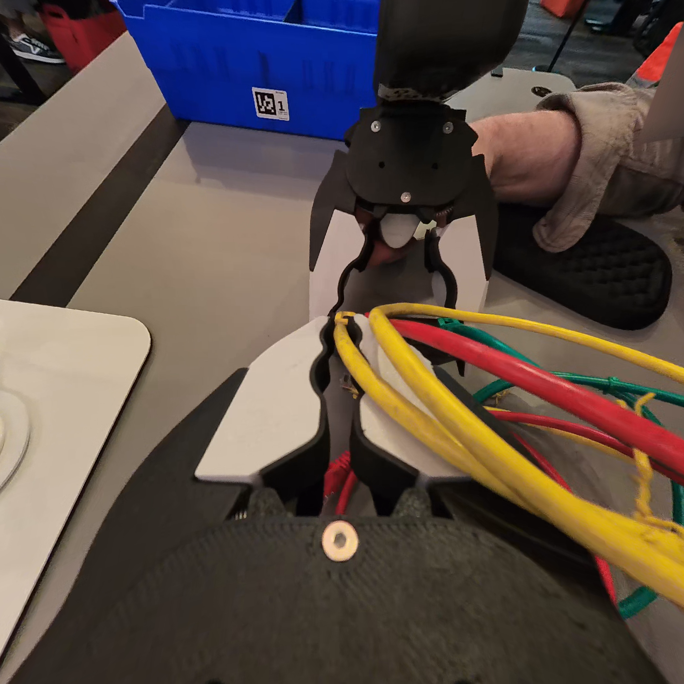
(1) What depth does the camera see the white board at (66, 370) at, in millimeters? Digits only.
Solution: 209
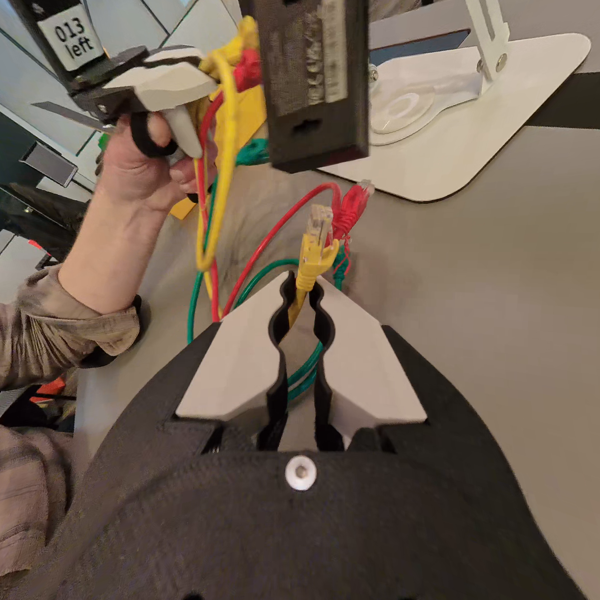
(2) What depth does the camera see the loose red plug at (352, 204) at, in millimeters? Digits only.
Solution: 142
